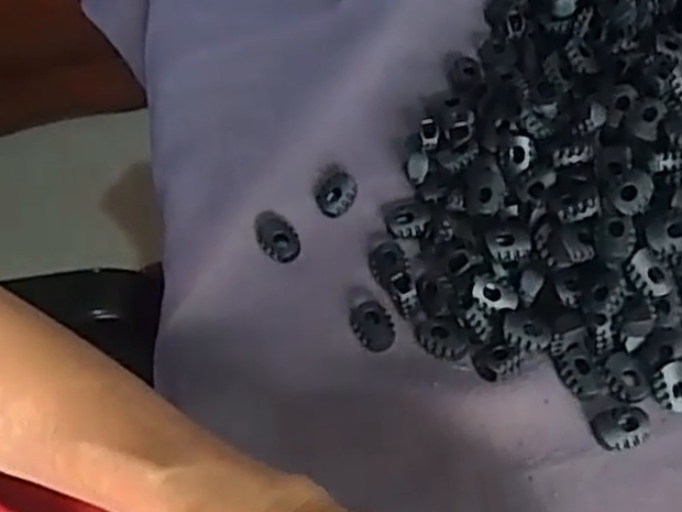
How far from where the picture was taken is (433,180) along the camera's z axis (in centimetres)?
40.1

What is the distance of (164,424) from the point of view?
0.965 feet

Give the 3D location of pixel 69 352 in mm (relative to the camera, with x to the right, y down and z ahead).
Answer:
(-102, 36, 314)

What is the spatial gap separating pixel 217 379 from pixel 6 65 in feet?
2.81

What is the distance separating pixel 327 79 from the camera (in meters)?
0.44

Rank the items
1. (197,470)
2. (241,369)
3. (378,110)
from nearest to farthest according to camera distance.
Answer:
(197,470) → (241,369) → (378,110)

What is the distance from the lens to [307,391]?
1.141ft

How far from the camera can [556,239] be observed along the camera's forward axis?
34.4 centimetres

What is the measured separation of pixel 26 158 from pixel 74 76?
204 millimetres

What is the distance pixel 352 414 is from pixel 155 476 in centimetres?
9.2

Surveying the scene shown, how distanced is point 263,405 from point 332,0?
247 millimetres

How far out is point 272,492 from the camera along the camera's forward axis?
0.889ft

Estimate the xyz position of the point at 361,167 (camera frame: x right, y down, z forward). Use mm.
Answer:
(10, -44, 406)

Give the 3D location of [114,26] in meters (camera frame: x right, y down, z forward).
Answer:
(-0.150, -0.153, 0.551)

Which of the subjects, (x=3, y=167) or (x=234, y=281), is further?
(x=3, y=167)

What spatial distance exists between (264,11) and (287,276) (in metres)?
0.18

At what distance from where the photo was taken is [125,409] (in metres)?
0.30

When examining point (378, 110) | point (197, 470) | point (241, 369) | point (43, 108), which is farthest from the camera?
point (43, 108)

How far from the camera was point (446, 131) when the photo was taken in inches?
15.17

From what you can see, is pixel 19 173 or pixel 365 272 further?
pixel 19 173

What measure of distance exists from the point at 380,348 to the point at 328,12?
214 millimetres

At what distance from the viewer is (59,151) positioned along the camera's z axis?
1.23m

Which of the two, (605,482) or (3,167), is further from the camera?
(3,167)
